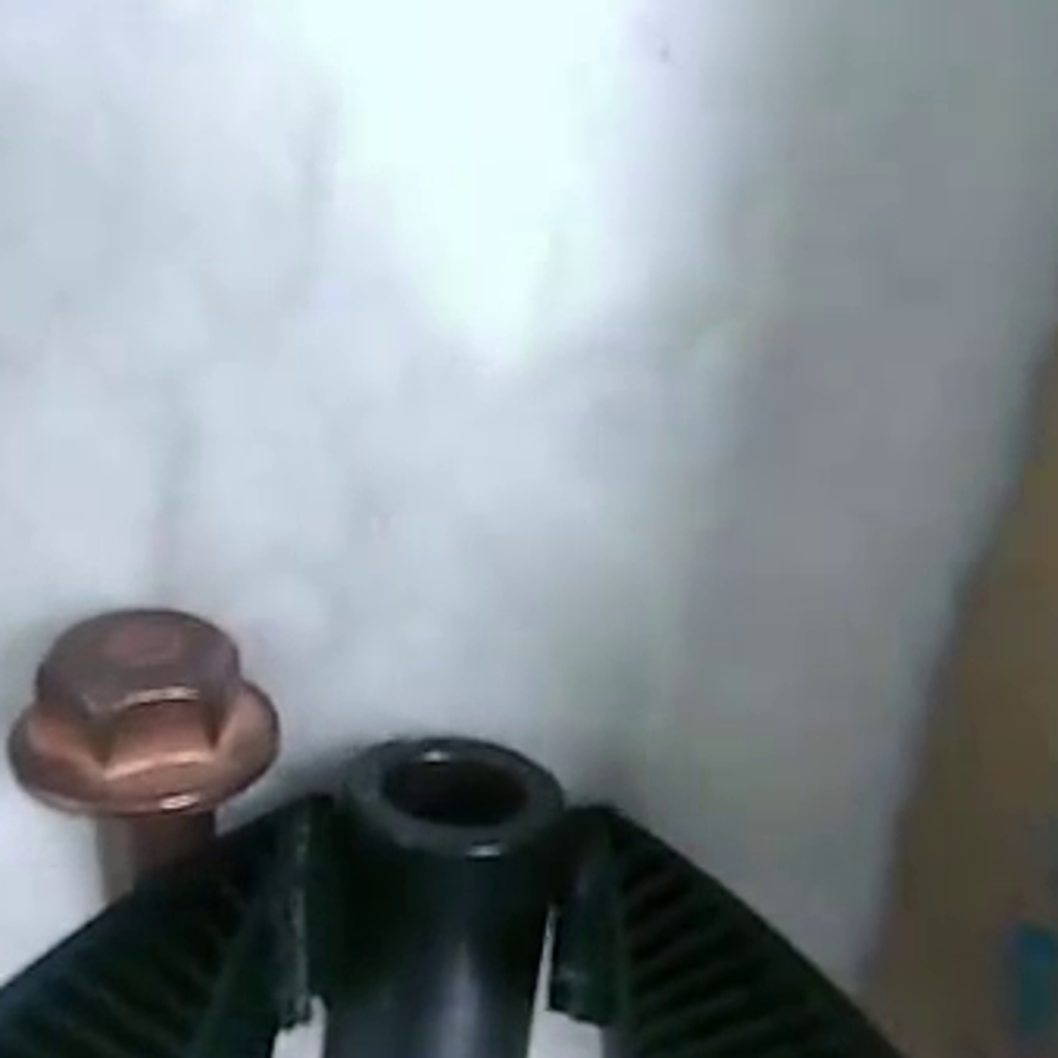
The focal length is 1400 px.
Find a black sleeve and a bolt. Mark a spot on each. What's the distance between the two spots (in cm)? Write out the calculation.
Black sleeve: at (450, 969), depth ≈ 10.8 cm
Bolt: at (145, 722), depth ≈ 10.0 cm
Difference in the image plane ≈ 2.9 cm
Depth difference = 10.8 - 10.0 = 0.8 cm
Total distance = √(difference in the image plane² + depth difference²) = √(2.9² + 0.8²) = 3.0 cm
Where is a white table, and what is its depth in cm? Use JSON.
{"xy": [432, 241], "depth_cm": 9.4}
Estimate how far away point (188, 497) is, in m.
0.101
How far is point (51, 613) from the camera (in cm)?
10.5
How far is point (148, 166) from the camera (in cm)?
9.2
